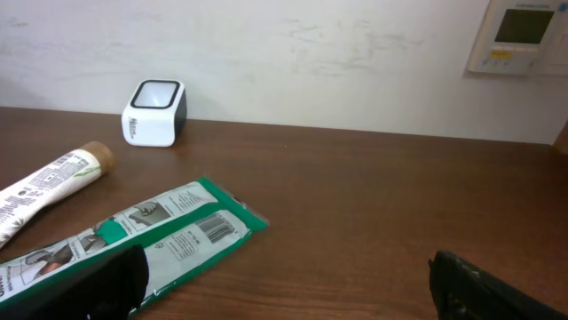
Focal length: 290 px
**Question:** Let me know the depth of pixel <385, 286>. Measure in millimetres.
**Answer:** It's 287 mm away.

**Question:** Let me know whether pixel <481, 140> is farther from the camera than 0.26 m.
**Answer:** Yes

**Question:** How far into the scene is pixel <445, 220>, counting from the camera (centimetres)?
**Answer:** Pixel <445, 220> sits about 38.4 cm away.

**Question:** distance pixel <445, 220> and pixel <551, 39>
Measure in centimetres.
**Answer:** That's roughly 41.0 cm.

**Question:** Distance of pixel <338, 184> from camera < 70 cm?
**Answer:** Yes

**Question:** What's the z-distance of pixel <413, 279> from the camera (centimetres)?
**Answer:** 29.7 cm or so.

